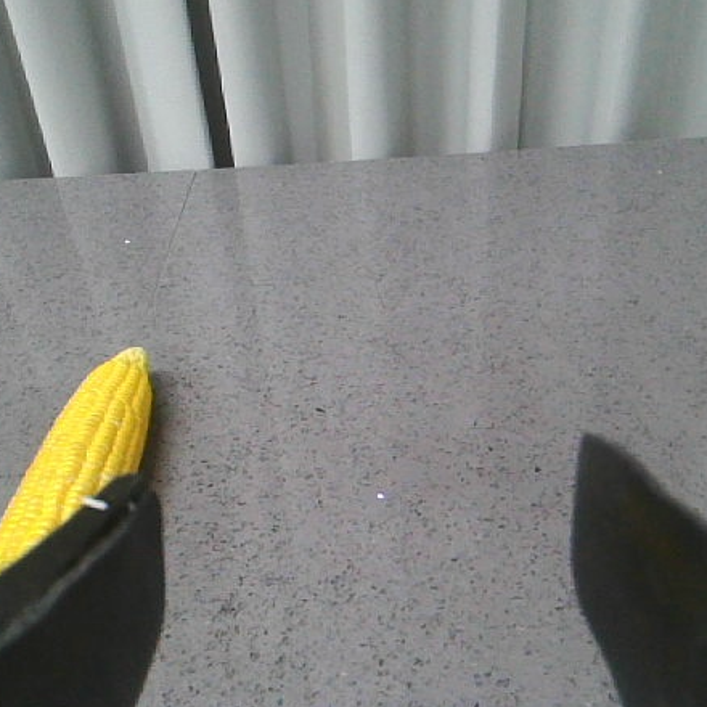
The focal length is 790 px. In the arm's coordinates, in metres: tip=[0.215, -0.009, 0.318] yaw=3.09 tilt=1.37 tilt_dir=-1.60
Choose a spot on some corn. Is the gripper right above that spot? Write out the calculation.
Corn: at (95, 439)
Where the gripper would land: below the picture
Offset right in the picture ≈ -0.144 m
Offset up in the picture ≈ 0.206 m
Picture right, in the arm's axes = (cos(yaw), sin(yaw)) = (cos(3.09), sin(3.09)) = (-0.999, 0.052)
Picture up, in the arm's axes = (-sin(yaw), cos(yaw)) = (-0.052, -0.999)
Move = offset right × picture right + offset up × picture up = -0.144 × (-0.999, 0.052) + 0.206 × (-0.052, -0.999) = (0.133, -0.213) m
New position = tip + move = (0.215, -0.009) + (0.133, -0.213) = (0.348, -0.222) m
Length of the move = √(0.133² + (-0.213)²) = 0.251 m
Lined up (within 0.02 m)? 0.251 ≥ 0.02, so no
